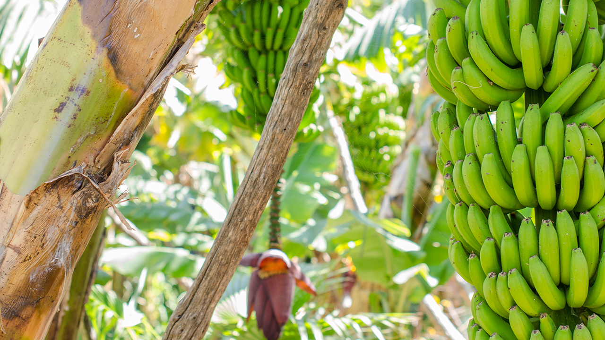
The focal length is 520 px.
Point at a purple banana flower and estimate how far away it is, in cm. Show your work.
Position in the image: (273, 289)
Opposite edges: (271, 339), (274, 249)
Span in pixels = √((274 - 271)² + (339 - 249)²) = 90 px
Physical span ≈ 24.0 cm
Distance = focal length · physical span / span in pixels = 520 · 24.0 / 90 = 138.7 cm
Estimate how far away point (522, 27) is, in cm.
80.6
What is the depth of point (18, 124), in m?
0.729
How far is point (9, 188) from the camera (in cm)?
72.7
